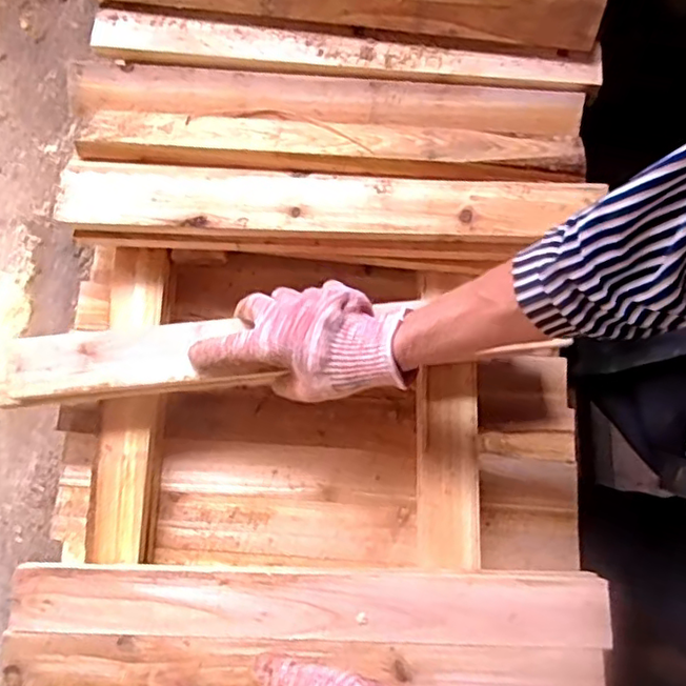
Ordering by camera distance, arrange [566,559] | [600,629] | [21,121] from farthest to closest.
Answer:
[21,121] > [566,559] > [600,629]

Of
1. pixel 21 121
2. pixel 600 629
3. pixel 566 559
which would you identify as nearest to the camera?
pixel 600 629

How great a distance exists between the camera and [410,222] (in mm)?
564

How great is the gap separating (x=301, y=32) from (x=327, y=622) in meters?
0.552

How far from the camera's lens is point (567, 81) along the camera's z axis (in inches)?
24.42

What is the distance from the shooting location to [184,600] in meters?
0.522

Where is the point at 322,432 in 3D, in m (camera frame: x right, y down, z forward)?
(-0.020, 0.089, 0.621)

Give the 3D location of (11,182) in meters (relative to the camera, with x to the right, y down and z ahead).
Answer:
(-0.721, -0.349, 1.371)

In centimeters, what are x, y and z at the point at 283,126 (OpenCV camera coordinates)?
(-5.8, -20.9, 61.1)

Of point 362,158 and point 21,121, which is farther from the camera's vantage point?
point 21,121

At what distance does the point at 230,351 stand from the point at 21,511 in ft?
3.011

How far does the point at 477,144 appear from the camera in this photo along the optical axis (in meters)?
0.600

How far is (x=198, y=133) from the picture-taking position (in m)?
0.606

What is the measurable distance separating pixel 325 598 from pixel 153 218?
0.362 meters

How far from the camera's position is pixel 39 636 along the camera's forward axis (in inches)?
20.52

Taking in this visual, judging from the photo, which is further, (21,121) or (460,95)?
(21,121)

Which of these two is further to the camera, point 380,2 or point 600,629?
point 380,2

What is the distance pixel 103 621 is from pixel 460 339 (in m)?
0.373

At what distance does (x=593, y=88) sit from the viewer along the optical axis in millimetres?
614

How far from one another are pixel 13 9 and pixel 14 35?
68 mm

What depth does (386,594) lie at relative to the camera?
0.519 metres

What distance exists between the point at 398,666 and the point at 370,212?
0.384 m

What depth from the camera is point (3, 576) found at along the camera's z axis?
3.895 feet
